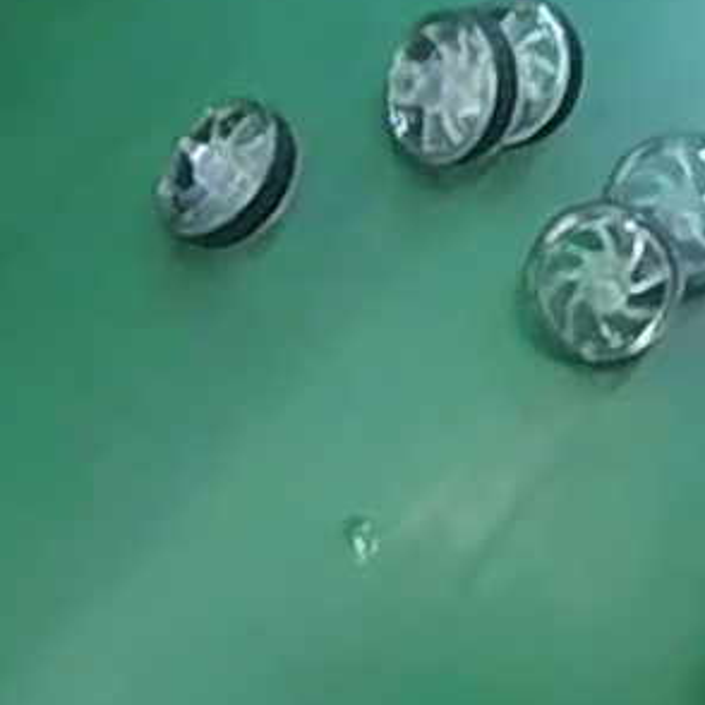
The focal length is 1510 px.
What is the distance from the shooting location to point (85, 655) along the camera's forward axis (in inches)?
20.93

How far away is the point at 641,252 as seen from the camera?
0.840 ft

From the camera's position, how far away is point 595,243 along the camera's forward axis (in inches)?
10.04

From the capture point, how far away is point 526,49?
261mm

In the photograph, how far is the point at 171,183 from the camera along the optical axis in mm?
260

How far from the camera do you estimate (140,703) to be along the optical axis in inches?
21.36

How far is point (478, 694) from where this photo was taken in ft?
1.792

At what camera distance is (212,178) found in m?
0.256

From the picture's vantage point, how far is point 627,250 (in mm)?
255
